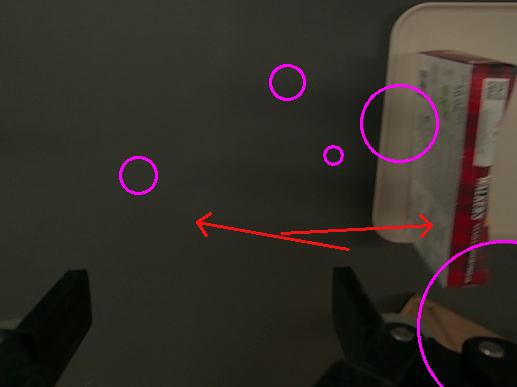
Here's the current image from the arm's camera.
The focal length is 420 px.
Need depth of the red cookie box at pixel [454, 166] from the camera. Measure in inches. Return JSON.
{"answer_in": 13.9}
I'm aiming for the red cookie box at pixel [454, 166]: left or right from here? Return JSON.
{"answer": "right"}
